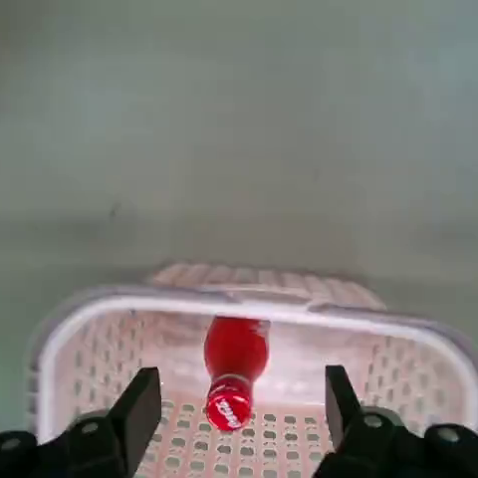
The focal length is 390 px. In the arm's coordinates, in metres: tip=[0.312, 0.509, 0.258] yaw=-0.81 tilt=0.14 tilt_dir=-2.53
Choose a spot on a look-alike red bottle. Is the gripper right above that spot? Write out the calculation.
Look-alike red bottle: at (237, 349)
Where the gripper would land: (263, 233)
Offset right in the image ≈ -0.018 m
Offset up in the image ≈ -0.063 m
Image right, in the arm's axes = (cos(yaw), sin(yaw)) = (cos(-0.81), sin(-0.81)) = (0.689, -0.724)
Image up, in the arm's axes = (-sin(yaw), cos(yaw)) = (0.724, 0.689)
Move = offset right × image right + offset up × image up = -0.018 × (0.689, -0.724) + (-0.063) × (0.724, 0.689) = (-0.058, -0.030) m
Goal = tip + move = (0.312, 0.509) + (-0.058, -0.030) = (0.254, 0.479) m
Length of the move = √((-0.058)² + (-0.030)²) = 0.065 m
Lined up (within 0.02 m)? 0.065 ≥ 0.02, so no
